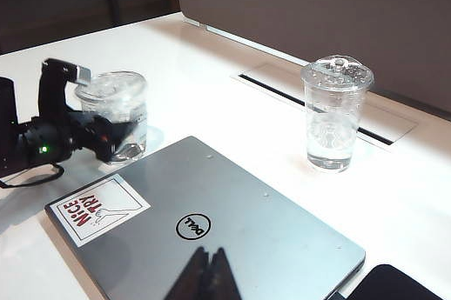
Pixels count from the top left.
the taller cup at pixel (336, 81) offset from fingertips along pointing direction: 39.3 cm
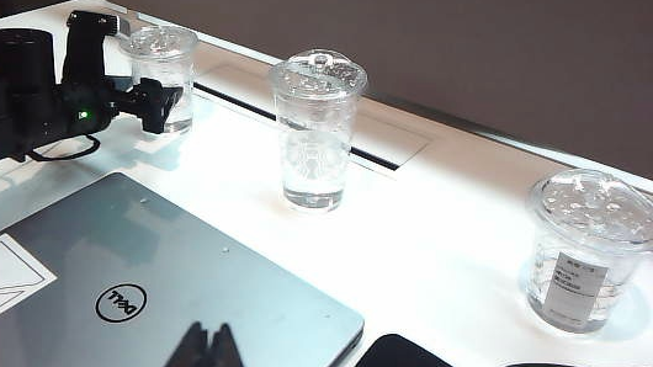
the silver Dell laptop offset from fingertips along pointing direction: 23.5 cm
